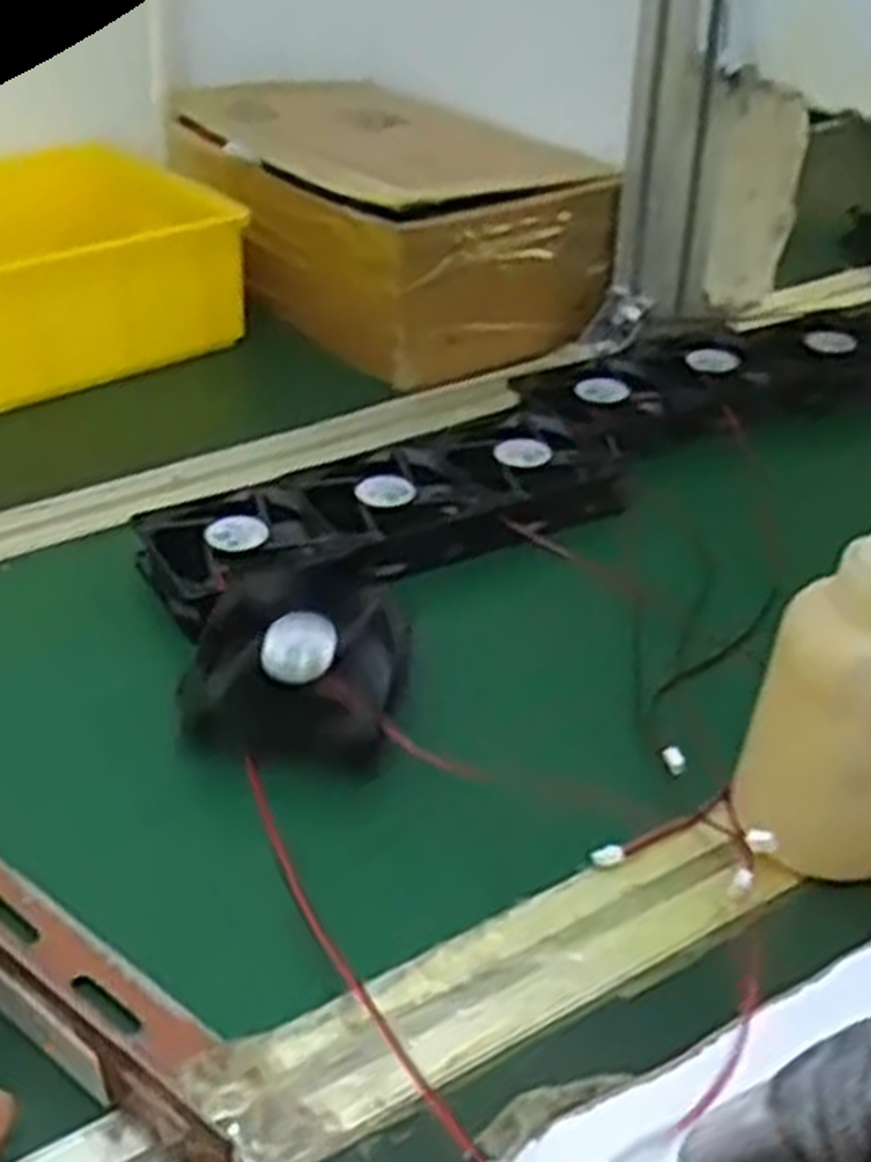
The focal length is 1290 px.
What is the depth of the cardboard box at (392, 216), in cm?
86.1
